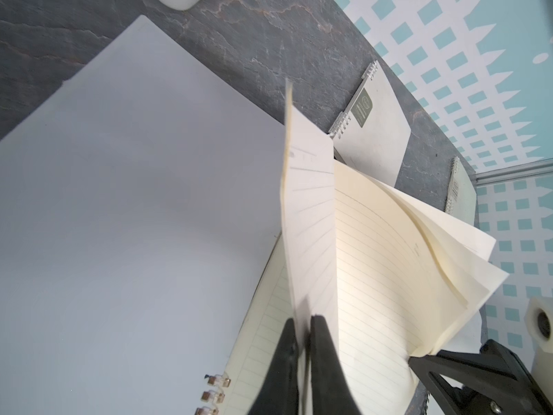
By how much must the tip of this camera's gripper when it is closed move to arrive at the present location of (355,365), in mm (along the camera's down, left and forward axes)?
(84, -60, 107)

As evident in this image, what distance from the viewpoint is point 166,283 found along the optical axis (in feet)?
0.607

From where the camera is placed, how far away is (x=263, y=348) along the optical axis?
8.58 inches

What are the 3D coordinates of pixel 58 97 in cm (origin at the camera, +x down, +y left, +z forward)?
(-6.7, 14.0, 16.5)

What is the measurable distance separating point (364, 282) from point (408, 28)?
44.4 centimetres

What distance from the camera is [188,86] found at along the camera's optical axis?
0.212 meters

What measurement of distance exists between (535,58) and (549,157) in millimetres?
376

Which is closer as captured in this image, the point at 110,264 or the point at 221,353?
the point at 110,264

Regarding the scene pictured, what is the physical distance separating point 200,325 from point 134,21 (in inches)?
9.16

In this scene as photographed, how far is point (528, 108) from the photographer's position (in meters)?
0.462

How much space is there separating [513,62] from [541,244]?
487 millimetres

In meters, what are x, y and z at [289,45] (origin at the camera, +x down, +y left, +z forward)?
(-0.191, -0.018, 0.287)

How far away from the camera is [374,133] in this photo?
0.350 metres

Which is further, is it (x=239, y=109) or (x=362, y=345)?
(x=239, y=109)

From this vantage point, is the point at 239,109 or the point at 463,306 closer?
the point at 463,306

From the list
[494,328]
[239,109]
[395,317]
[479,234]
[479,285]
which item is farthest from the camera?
[494,328]

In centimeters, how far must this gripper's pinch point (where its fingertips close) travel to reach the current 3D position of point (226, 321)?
12.7

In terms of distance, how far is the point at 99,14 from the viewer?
18.3 centimetres

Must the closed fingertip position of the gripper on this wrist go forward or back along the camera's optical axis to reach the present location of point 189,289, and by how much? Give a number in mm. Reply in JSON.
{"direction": "forward", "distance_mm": 97}

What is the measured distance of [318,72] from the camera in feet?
1.025

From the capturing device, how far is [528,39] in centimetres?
35.1

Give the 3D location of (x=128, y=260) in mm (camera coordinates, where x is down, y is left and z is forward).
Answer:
(34, 101, 175)

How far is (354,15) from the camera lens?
0.394 m

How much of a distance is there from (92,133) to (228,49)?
0.144 m

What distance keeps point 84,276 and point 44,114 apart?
0.099 metres

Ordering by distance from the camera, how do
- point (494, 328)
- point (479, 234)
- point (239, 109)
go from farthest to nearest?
point (494, 328) → point (239, 109) → point (479, 234)

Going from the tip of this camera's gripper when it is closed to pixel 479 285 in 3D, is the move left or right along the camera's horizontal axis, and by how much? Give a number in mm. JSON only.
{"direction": "right", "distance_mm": 146}
